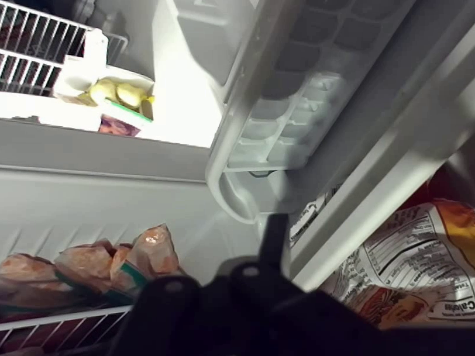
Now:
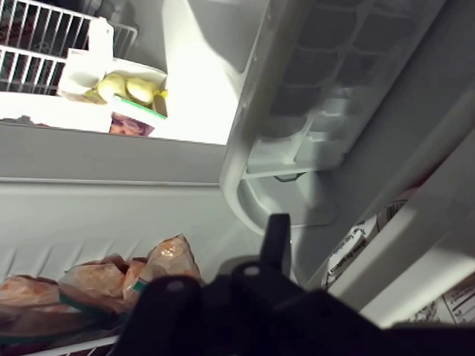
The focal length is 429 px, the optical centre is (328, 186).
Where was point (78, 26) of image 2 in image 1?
[73, 34]
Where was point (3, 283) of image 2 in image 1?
[6, 260]
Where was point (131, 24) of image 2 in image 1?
[122, 33]
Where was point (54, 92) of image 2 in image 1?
[48, 93]
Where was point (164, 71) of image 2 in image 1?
[151, 79]
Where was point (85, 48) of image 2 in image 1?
[79, 55]
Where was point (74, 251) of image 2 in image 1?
[70, 234]
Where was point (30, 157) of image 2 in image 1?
[40, 151]
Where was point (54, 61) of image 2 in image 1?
[51, 65]
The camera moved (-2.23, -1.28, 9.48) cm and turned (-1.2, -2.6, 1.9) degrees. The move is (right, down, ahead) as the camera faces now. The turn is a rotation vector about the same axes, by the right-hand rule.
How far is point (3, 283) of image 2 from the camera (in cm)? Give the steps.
In image 1: (6, 260)
Lens distortion: small
Corrected for the turn = (6, 260) rotated by (1.2, 2.6, -1.9) degrees = (39, 259)
Disparity in x = 39 - 3 = 36 px
Pixels from centre = 39 - 328 = -289 px
Depth = (focal length × move right - pixels from centre × move ahead) / disparity = (429 × (-2.23) - (-289) × 9.48) / 36 = (-956.67 - (-2739.72)) / 36 = 1783.05 / 36 = 49.5 cm
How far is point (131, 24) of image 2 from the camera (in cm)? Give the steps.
In image 1: (122, 33)
Lens distortion: small
Corrected for the turn = (122, 33) rotated by (1.2, 2.6, -1.9) degrees = (139, 33)
Disparity in y = 33 - 24 = 9 px, too small to triangulate
Depth by eye ≈ 102.0 cm
